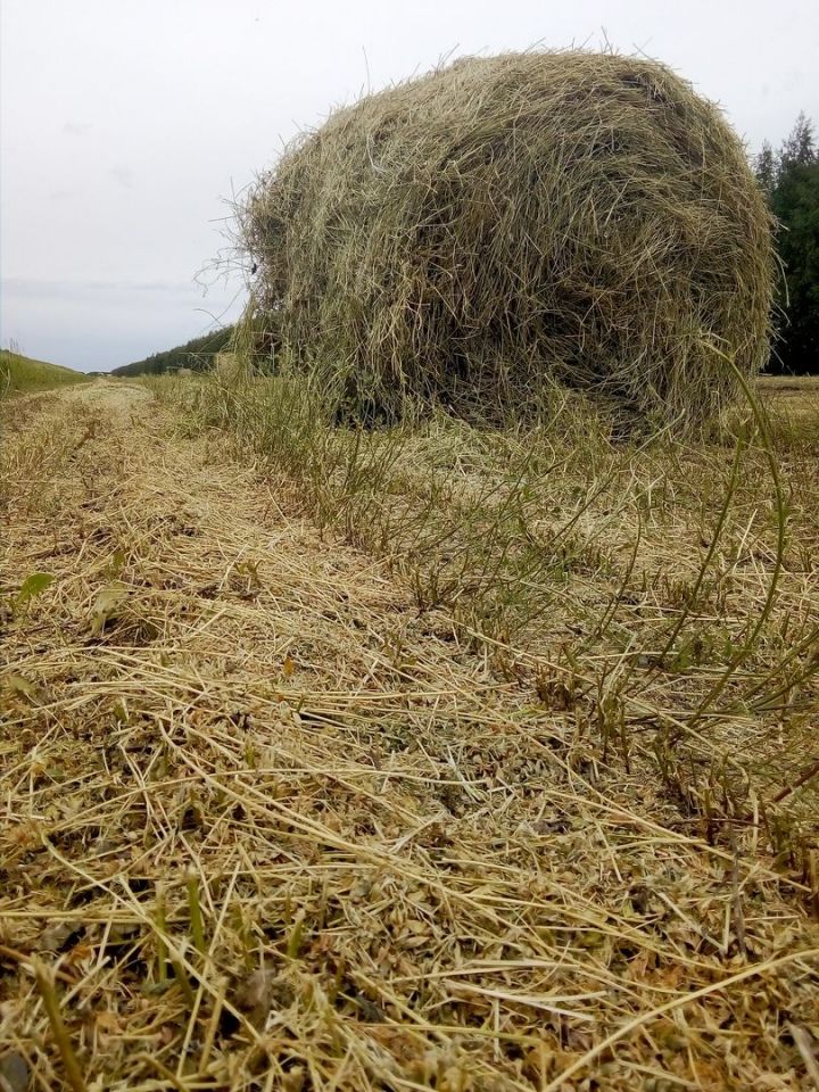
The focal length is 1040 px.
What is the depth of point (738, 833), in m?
1.55
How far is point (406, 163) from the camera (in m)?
2.99
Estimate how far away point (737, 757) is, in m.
1.65
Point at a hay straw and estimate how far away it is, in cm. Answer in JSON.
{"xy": [518, 242], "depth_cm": 301.1}
